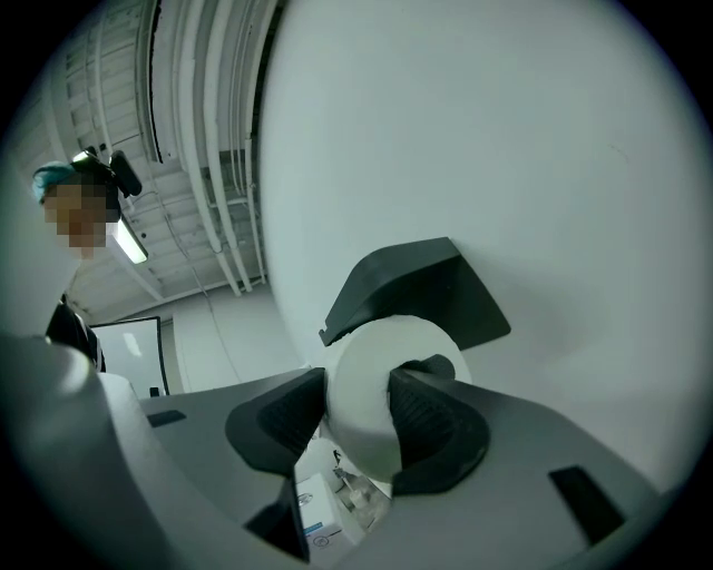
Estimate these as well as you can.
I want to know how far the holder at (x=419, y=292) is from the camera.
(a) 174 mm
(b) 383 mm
a
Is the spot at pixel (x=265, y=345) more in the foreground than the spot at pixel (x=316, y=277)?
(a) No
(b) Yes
a
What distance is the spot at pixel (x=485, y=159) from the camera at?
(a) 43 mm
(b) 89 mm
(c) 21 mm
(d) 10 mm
b
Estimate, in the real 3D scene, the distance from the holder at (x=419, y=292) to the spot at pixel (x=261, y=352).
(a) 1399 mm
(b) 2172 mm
b
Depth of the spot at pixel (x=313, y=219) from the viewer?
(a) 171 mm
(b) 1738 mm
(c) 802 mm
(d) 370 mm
d
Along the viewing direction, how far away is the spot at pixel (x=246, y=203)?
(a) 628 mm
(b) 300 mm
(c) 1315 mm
c
